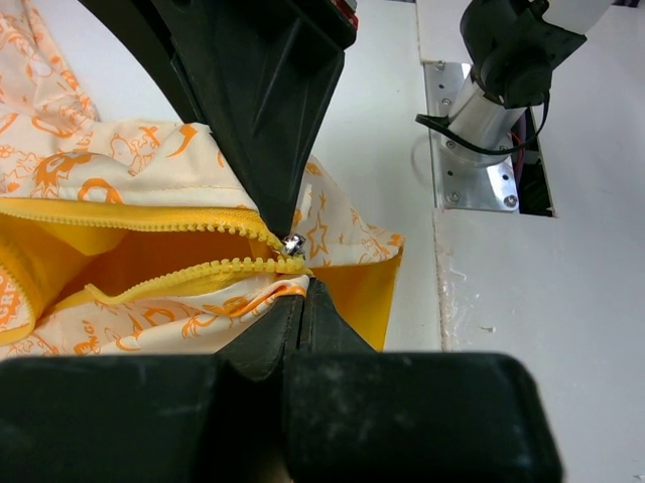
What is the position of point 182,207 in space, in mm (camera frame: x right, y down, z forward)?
(-51, -12, 141)

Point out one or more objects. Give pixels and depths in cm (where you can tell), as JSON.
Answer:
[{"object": "silver slider", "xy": [293, 243], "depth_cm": 14.7}, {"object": "zipper teeth", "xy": [181, 277]}]

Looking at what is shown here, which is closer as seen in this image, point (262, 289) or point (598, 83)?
point (262, 289)

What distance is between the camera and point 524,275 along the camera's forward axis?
383mm

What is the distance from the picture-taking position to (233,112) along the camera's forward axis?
13.3cm

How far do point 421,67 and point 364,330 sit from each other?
33.7cm

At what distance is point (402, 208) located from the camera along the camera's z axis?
15.98 inches

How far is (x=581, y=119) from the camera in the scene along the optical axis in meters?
0.472

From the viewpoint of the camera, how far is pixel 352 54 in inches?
19.19

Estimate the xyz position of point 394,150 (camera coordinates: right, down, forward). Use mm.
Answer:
(76, -101, 435)

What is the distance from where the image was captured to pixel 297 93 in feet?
0.512

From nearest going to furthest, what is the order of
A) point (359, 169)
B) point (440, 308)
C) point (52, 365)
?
point (52, 365), point (440, 308), point (359, 169)

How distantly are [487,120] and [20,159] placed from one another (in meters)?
0.430

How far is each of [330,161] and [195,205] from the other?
11.65 inches

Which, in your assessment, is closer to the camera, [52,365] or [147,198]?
[52,365]

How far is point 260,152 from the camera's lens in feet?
0.458

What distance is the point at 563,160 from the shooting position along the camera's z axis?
0.446 m
